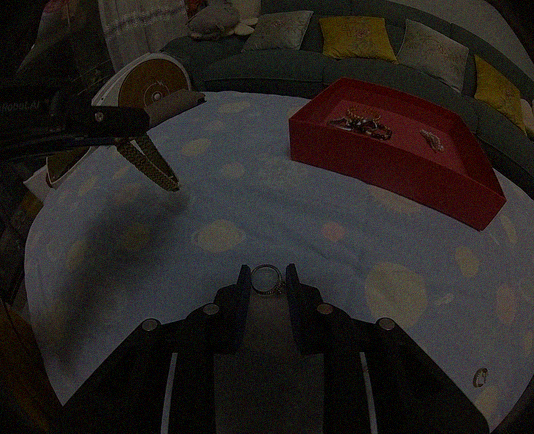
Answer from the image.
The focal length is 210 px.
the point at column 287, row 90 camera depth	0.811 metres
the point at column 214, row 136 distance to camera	0.278 metres
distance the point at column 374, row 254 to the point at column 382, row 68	0.933 metres
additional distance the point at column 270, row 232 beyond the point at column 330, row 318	0.093 metres
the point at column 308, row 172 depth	0.203 metres
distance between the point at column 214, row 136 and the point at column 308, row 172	0.157 metres
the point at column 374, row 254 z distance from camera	0.139 metres
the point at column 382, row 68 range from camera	0.622 metres
